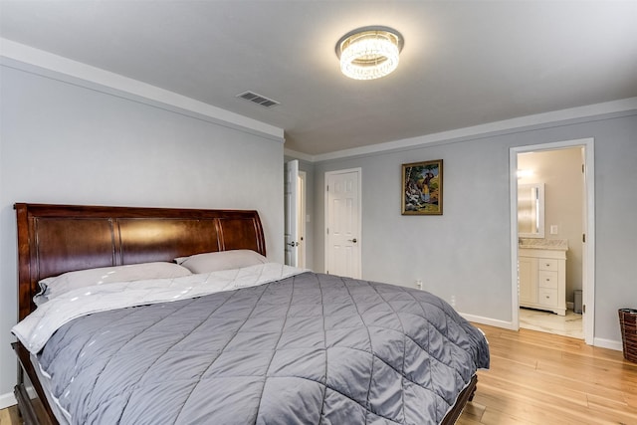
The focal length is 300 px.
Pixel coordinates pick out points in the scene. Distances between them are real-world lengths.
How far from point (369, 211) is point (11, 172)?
160 inches

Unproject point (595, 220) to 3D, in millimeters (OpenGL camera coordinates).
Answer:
(2840, -82, -3123)

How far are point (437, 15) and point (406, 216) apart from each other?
3.04m

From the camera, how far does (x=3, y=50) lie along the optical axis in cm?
204

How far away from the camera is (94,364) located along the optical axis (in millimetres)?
1121

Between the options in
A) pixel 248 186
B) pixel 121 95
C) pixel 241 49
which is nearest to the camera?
pixel 241 49

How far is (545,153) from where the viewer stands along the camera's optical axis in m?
4.69

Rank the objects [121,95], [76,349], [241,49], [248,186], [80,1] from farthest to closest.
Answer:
[248,186], [121,95], [241,49], [80,1], [76,349]

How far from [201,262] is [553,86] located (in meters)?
3.45

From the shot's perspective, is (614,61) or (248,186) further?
(248,186)

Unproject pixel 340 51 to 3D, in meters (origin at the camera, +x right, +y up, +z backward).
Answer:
(0.15, 1.10, -2.09)

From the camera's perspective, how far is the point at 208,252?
301 centimetres

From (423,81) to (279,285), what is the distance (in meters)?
2.07

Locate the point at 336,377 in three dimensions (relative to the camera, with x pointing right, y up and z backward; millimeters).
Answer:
(63, -566, -1045)

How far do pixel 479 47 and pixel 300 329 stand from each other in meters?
2.16

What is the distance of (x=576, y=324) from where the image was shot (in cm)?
378

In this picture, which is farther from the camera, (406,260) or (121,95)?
(406,260)

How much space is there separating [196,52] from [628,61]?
3.17 m

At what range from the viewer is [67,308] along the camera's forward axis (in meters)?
1.59

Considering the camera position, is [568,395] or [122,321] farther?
[568,395]

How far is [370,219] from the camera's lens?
4867 mm

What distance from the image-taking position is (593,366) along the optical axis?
8.78 ft

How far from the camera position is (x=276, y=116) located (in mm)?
3529
